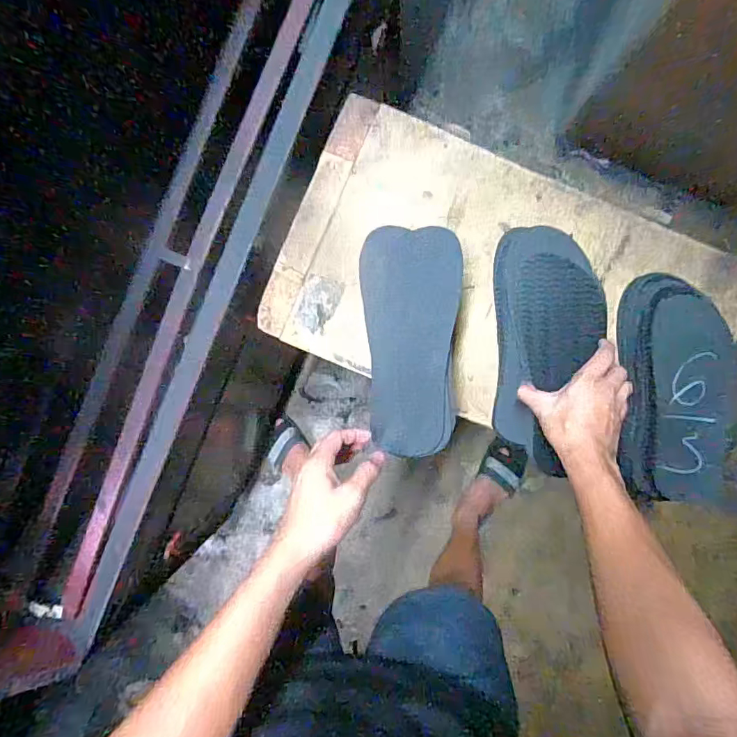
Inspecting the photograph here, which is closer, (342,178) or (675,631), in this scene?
(675,631)

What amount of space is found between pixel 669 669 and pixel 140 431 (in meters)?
0.684

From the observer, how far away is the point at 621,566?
0.421 metres

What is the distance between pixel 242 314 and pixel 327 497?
0.381 m

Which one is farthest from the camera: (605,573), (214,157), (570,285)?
(214,157)

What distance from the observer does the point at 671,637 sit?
0.361m

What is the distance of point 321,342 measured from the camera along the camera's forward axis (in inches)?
29.85

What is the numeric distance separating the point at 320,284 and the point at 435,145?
26.7 cm

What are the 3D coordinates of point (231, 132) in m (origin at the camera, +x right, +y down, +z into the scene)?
(-0.187, -0.325, 0.682)

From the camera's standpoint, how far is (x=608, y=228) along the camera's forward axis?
70.9 cm

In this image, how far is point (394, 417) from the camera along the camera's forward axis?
633 millimetres

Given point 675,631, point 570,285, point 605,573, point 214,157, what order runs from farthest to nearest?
1. point 214,157
2. point 570,285
3. point 605,573
4. point 675,631

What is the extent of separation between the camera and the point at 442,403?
2.044 ft

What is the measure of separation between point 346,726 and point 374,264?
0.479 meters

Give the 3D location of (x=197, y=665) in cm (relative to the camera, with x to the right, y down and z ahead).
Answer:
(-12.3, 21.4, 37.3)

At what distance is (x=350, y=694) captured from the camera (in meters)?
0.415

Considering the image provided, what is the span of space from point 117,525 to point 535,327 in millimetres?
664

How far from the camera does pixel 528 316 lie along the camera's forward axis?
630 millimetres

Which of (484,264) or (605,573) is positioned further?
(484,264)

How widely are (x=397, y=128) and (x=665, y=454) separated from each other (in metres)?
0.588

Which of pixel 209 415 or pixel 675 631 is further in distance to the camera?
pixel 209 415

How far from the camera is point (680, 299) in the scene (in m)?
0.628

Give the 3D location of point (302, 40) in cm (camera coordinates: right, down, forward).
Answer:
(-9.0, -45.0, 66.8)
